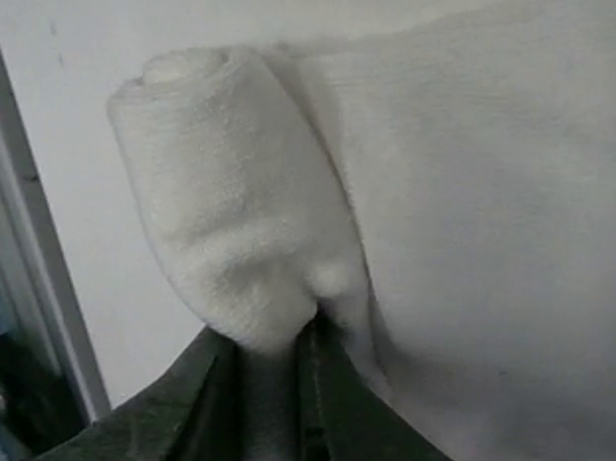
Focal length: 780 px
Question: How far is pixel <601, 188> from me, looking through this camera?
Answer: ~0.101m

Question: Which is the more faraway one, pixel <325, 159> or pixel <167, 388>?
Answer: pixel <325, 159>

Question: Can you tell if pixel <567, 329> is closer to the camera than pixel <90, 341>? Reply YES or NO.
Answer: YES

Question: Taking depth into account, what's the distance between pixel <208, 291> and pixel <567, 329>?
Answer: ~0.055m

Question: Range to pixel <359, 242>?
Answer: ~0.131m

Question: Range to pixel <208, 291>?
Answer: ~0.124m

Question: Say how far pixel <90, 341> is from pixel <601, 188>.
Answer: ~0.215m

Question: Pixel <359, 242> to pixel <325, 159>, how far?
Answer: ~0.015m

